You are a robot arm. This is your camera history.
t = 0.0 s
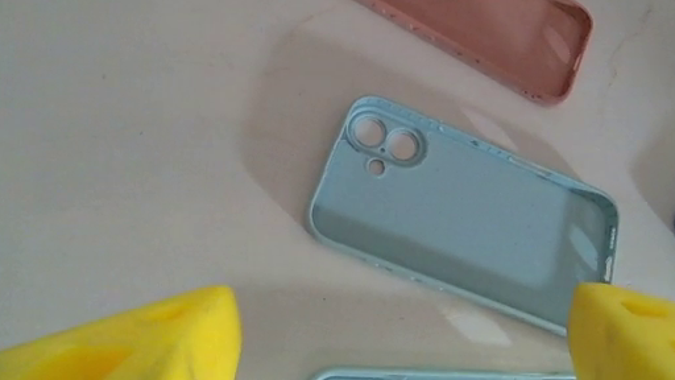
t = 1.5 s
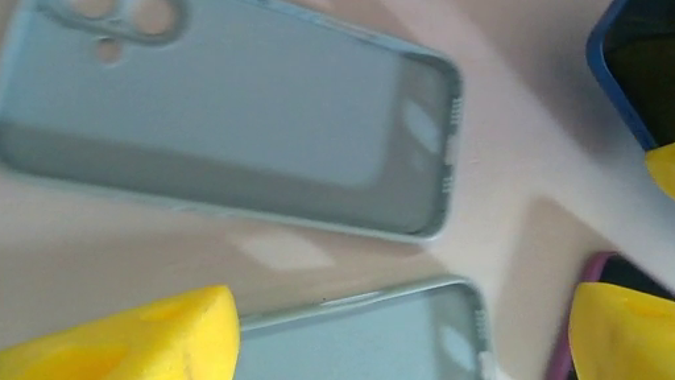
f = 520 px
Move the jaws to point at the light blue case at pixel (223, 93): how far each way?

To point right at the light blue case at pixel (223, 93), I need to shift 6.0 cm to the left and 0.4 cm up.

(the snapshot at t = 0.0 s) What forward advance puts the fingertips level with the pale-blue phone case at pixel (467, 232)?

Counting only the direction the gripper points, the pale-blue phone case at pixel (467, 232) is ahead of the jaw tips by 13.1 cm.

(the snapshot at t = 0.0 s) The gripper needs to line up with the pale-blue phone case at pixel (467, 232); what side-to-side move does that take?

The lateral shift required before the jaws line up with the pale-blue phone case at pixel (467, 232) is 3.2 cm to the right.

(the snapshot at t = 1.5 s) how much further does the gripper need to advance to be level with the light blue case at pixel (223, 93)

Along the tool axis, the light blue case at pixel (223, 93) sits beyond the tool tip by 9.2 cm.

